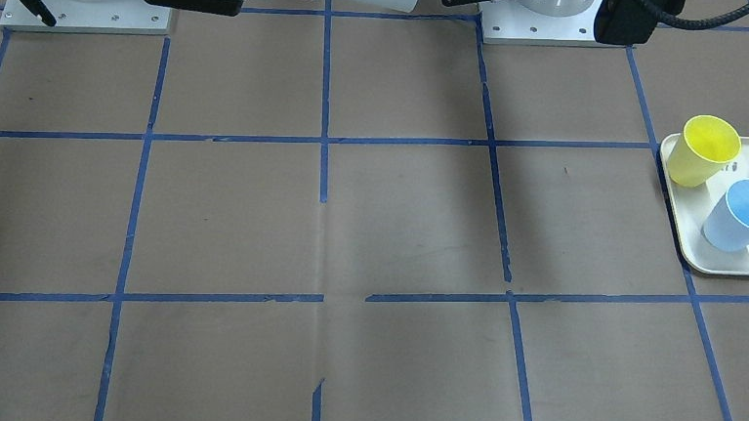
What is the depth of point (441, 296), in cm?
86.2
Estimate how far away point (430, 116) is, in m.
0.998
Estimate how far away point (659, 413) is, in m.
0.799
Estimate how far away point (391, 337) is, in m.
0.832
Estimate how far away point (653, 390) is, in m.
0.813
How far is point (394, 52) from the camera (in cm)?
105.1
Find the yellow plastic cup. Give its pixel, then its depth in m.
(705, 146), 0.945 m
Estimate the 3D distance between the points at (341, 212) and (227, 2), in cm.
52.2
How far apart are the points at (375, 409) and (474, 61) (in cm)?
55.0
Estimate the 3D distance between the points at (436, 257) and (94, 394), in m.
0.441
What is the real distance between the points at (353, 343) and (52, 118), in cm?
53.8
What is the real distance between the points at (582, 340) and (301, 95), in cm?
51.6
